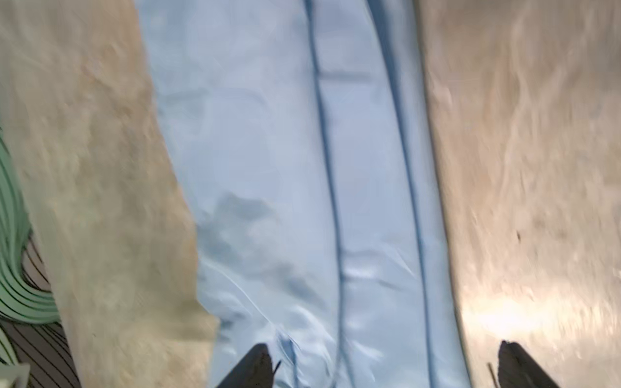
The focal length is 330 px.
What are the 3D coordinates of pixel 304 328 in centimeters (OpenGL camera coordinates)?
(-0.2, -9.9, -27.4)

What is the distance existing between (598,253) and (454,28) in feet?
0.47

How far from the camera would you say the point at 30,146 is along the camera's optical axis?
610mm

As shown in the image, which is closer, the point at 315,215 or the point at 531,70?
the point at 531,70

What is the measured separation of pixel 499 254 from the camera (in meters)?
0.19

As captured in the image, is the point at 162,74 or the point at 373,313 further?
the point at 162,74

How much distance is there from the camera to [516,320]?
7.46 inches

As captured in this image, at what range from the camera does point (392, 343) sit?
23.3 centimetres

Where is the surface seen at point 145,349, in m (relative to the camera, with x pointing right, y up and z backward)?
(-0.212, -0.193, -0.515)

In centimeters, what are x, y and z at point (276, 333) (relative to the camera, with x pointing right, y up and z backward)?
(-2.5, -10.9, -29.8)

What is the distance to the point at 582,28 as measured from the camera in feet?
0.45

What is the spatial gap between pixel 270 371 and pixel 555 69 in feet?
0.60

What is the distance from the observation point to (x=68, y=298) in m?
0.65

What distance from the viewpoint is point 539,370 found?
0.07 m

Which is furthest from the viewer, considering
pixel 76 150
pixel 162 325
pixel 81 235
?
pixel 81 235

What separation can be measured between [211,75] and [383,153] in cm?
15.8

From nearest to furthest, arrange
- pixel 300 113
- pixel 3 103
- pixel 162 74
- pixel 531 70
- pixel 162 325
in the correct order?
pixel 531 70 → pixel 300 113 → pixel 162 74 → pixel 162 325 → pixel 3 103

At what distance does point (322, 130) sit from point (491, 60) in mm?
118

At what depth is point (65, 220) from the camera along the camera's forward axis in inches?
23.15

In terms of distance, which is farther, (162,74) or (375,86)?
(162,74)

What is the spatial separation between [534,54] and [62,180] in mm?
622

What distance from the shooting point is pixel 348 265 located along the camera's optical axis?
238 mm

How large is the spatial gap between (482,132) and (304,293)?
16.8cm
